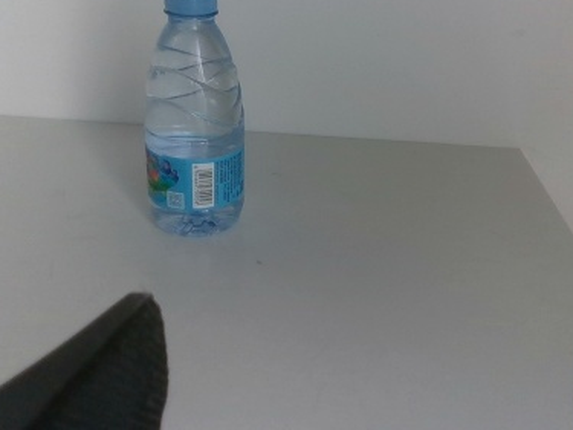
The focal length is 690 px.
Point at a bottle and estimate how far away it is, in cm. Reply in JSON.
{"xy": [194, 110], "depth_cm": 45.9}
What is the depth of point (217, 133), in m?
0.471
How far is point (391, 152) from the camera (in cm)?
66.0
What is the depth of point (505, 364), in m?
0.395
